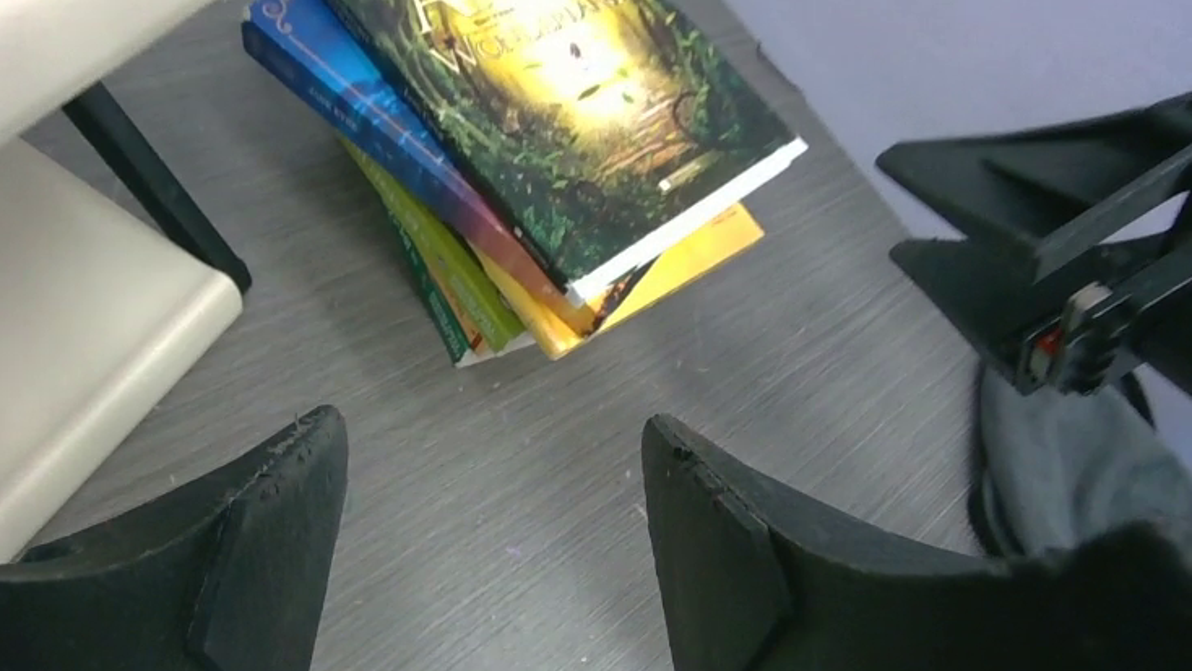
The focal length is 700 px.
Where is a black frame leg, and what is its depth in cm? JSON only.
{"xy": [109, 130], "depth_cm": 29.6}
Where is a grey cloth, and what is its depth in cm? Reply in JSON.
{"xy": [1084, 473], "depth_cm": 47.0}
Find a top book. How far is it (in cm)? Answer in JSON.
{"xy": [596, 116], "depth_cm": 31.0}
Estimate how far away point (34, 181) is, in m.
0.331
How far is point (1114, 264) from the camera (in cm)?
27.3
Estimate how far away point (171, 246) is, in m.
0.338
